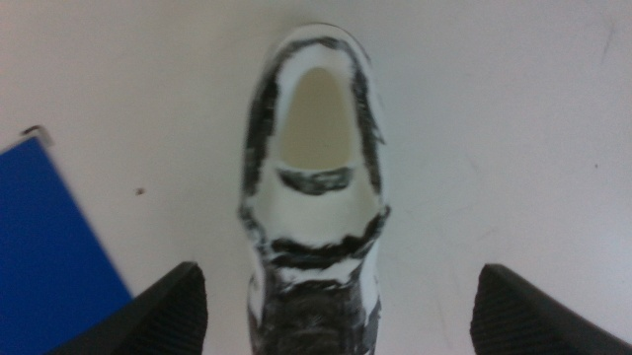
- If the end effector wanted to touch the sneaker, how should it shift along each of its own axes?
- Left 0 inches, up 1 inch, forward 1 inch.
